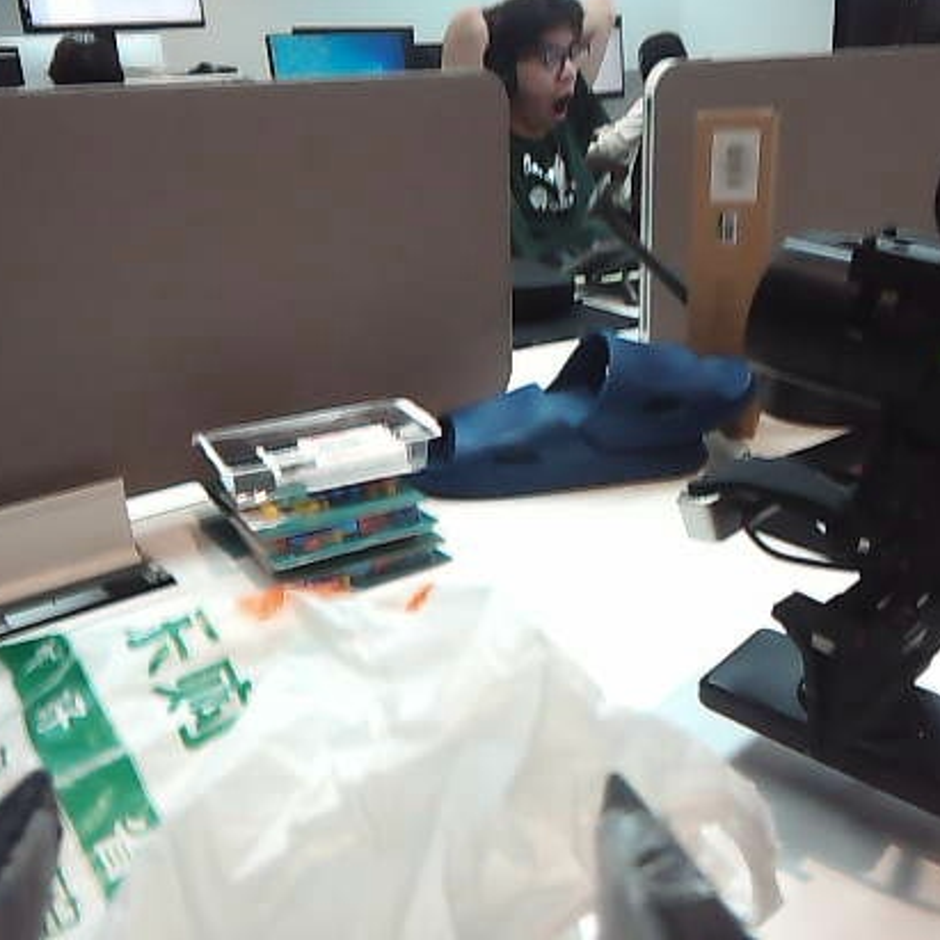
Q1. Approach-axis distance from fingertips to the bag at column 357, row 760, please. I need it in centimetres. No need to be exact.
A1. That'd be 13 centimetres.

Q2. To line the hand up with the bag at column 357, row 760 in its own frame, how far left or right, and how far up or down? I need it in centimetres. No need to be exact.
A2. Shift 1 centimetre to the left and 14 centimetres down.

